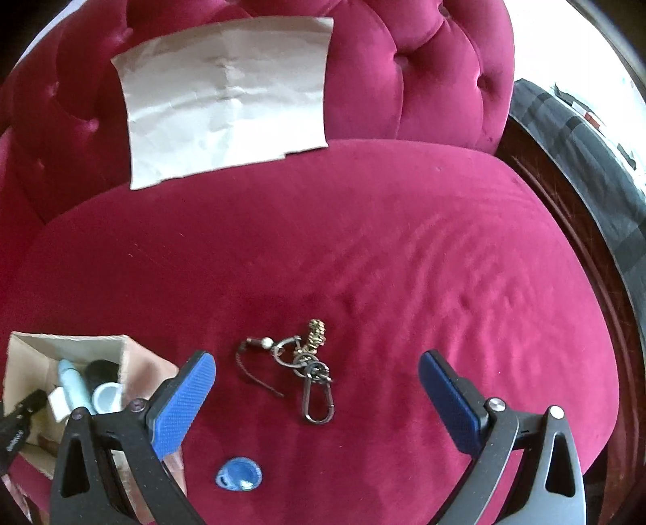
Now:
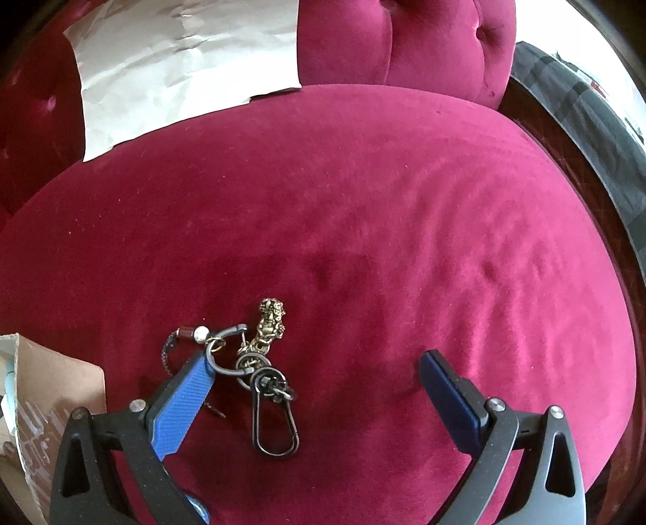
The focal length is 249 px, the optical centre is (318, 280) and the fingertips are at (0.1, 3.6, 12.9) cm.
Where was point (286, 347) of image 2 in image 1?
[326, 351]
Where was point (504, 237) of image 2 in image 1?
[481, 276]
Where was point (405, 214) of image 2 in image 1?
[406, 262]
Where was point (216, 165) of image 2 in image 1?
[265, 218]
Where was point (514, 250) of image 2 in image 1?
[488, 285]
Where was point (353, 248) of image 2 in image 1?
[369, 286]
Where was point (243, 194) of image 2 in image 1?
[289, 245]
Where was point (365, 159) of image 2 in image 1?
[378, 217]
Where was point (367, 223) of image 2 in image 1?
[378, 269]
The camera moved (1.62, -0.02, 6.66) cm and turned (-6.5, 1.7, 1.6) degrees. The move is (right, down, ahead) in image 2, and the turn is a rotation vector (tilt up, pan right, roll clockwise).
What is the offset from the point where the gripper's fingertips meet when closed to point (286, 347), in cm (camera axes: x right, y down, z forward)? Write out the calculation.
Match in image 1: (326, 351)
Lens distortion: small
Corrected for the turn = (326, 351) rotated by (6.5, -1.7, -1.6) degrees = (320, 321)
Disparity in x = 320 − 286 = 34 px
Pixels from centre = 320 − 318 = 2 px
Depth = (focal length × move right − pixels from centre × move ahead) / disparity = (249 × 1.62 − 2 × 6.66) / 34 = (403.38 − 13.32) / 34 = 390.06 / 34 = 11.5 cm
Right of the camera = (x − centre x) × depth / focal length = (286 − 318) × 11.5 / 249 = -1.5 cm
Down from the camera = (y − centre y) × depth / focal length = (347 − 280) × 11.5 / 249 = 3.1 cm
Offset = (right, down, depth) − fingertips = (-1.5, 3.1, 11.5) − (0.1, 3.6, 12.9) = (-1.6, -0.5, -1.4) cm
Between the fingers? yes
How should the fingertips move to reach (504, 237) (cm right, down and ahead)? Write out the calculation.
Match in image 1: (481, 276)
Lens distortion: too large to triangulate
Depth by eye ≈ 14.6 cm
Right of the camera ≈ 14.0 cm
Down from the camera ≈ -3.2 cm
Offset = (right, down, depth) − fingertips = (14.0, -3.2, 14.6) − (0.1, 3.6, 12.9) = (13.9, -6.8, 1.7) cm
Between the fingers? no
